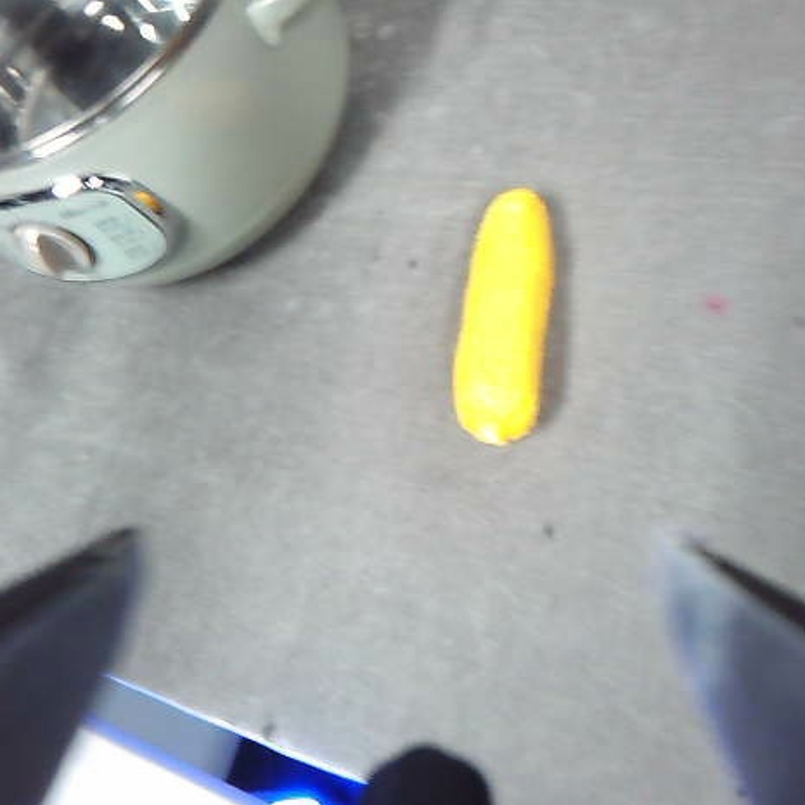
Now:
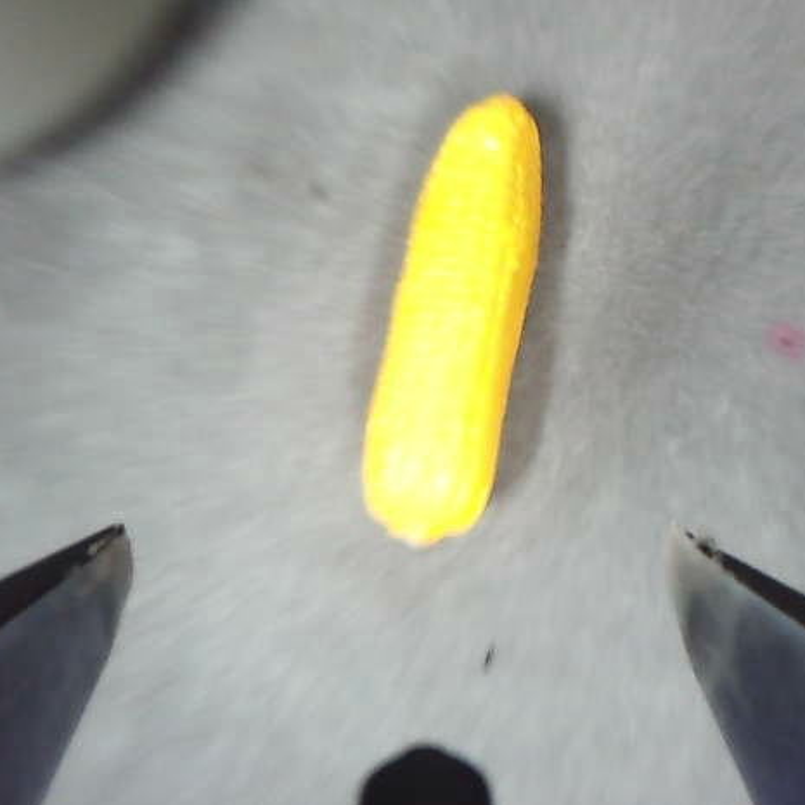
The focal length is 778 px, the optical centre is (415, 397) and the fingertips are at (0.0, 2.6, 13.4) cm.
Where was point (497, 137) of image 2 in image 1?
[519, 204]
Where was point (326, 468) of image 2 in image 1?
[429, 425]
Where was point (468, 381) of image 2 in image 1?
[515, 332]
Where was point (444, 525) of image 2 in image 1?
[509, 426]
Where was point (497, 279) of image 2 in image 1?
[528, 275]
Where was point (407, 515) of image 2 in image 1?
[484, 417]
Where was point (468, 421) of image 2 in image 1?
[520, 355]
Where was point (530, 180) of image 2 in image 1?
[542, 226]
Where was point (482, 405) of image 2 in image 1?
[525, 347]
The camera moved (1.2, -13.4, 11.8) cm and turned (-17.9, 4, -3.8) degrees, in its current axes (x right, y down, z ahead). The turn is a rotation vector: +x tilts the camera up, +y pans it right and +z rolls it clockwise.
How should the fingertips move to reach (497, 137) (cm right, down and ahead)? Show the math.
Match in image 1: (519, 204)
Lens distortion: small
Corrected for the turn = (519, 204) rotated by (17.9, -4, 3.8) degrees = (497, -76)
Parallax in y = -76 - 137 = -213 px
Pixels from centre = -76 - 397 = -473 px
Depth = (focal length · move down - pixels from centre · move ahead) / parallax = (778 · (-13.4) - (-473) · 11.8) / (-213) = (-10425.2 - (-5581.4)) / (-213) = -4843.8 / (-213) = 22.7 cm
Right of the camera = (x - centre x) · depth / focal length = (497 - 415) · 22.7 / 778 = 2.4 cm
Down from the camera = (y - centre y) · depth / focal length = (137 - 397) · 22.7 / 778 = -7.6 cm
Offset = (right, down, depth) - fingertips = (2.4, -7.6, 22.7) - (0.0, 2.6, 13.4) = (2.4, -10.2, 9.3) cm
If I closed now, would that point be between the fingertips? no
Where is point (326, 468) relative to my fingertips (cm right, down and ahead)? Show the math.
Match in image 1: (429, 425)
Lens distortion: small
Corrected for the turn = (429, 425) rotated by (17.9, -4, 3.8) degrees = (380, 175)
Parallax in y = 175 - 468 = -293 px
Pixels from centre = 175 - 397 = -222 px
Depth = (focal length · move down - pixels from centre · move ahead) / parallax = (778 · (-13.4) - (-222) · 11.8) / (-293) = (-10425.2 - (-2619.6)) / (-293) = -7805.6 / (-293) = 26.6 cm
Right of the camera = (x - centre x) · depth / focal length = (326 - 415) · 26.6 / 778 = -3.0 cm
Down from the camera = (y - centre y) · depth / focal length = (468 - 397) · 26.6 / 778 = 2.4 cm
Offset = (right, down, depth) - fingertips = (-3.0, 2.4, 26.6) - (0.0, 2.6, 13.4) = (-3.0, -0.2, 13.2) cm
If I closed now, would that point be between the fingertips? no
